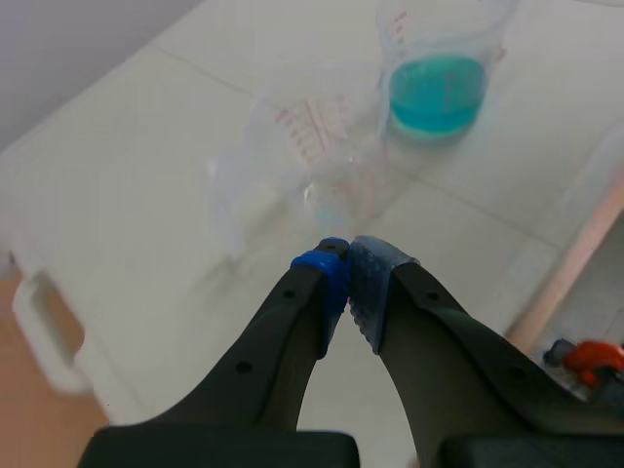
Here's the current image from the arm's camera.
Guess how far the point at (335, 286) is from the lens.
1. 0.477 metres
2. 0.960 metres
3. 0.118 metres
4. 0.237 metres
3.
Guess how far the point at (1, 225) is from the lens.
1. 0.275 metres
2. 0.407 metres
2.
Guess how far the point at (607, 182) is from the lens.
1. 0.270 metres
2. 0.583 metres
1.
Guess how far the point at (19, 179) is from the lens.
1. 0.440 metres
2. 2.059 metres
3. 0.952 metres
1.
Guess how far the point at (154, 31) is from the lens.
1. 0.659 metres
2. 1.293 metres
1.
